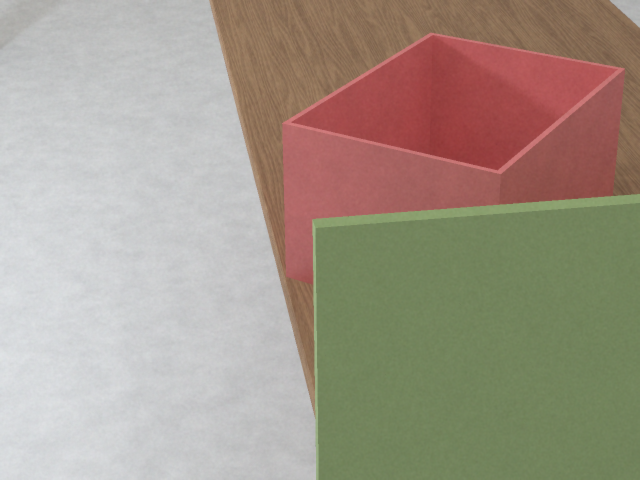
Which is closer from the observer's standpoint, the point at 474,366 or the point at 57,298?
the point at 474,366

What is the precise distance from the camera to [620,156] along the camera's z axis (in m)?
2.145

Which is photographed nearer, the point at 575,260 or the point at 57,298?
the point at 575,260

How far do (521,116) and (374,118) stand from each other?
22.8cm

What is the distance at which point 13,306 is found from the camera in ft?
10.329

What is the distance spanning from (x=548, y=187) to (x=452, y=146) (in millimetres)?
362

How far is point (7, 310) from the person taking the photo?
123.33 inches

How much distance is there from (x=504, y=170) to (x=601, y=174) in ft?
1.180

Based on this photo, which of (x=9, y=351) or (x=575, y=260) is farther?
(x=9, y=351)

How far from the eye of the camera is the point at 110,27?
16.109ft

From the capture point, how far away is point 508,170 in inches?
62.45

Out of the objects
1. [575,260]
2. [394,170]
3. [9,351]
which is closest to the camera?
[575,260]

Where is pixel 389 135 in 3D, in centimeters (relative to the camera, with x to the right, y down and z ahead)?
(10.0, -15.0, 195.7)

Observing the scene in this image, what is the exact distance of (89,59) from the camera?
181.69 inches

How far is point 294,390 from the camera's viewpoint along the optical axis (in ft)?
9.284

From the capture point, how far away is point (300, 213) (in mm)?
1753

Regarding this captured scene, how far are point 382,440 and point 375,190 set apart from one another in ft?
1.110

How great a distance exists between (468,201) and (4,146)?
8.569 ft

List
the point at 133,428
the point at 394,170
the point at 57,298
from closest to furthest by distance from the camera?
1. the point at 394,170
2. the point at 133,428
3. the point at 57,298

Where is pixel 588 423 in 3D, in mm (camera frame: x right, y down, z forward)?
(298, 204, 1513)

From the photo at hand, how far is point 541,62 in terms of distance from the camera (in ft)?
6.315

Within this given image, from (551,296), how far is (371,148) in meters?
0.333

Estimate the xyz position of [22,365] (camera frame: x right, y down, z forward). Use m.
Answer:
(-0.638, 0.269, 2.925)
